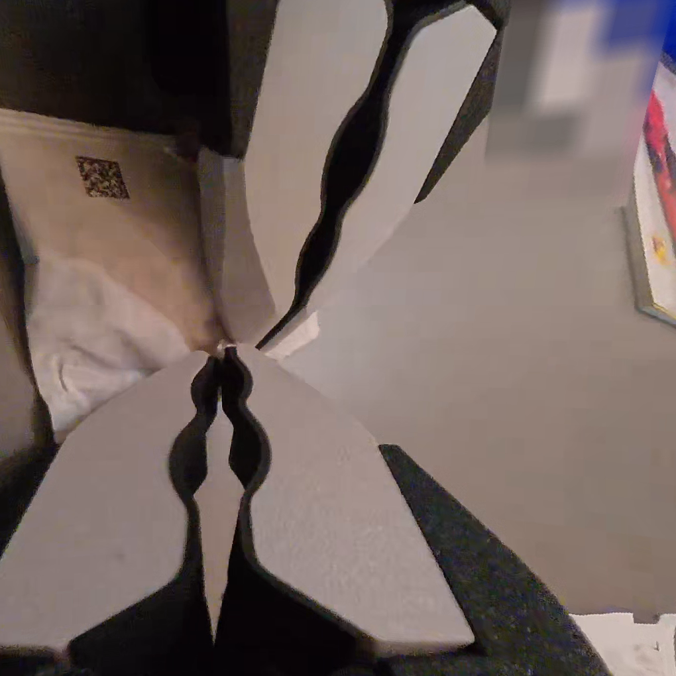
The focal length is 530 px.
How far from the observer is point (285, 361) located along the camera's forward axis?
6.36 inches

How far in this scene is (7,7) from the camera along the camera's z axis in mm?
132

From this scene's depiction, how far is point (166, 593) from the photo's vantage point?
0.206 ft

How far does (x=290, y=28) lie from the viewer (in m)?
0.10

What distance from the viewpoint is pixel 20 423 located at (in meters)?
0.10

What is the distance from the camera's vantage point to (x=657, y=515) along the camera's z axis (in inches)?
11.26

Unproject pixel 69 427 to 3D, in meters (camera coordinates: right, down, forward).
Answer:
(-0.061, 0.021, 0.111)

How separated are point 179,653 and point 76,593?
68 millimetres

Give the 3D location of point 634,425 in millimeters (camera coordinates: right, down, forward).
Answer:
(138, 46, 295)

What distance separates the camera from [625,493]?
0.27 metres

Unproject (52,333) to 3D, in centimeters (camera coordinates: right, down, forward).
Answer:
(-6.5, -0.1, 11.1)

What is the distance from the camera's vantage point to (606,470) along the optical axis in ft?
0.88

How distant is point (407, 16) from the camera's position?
127mm
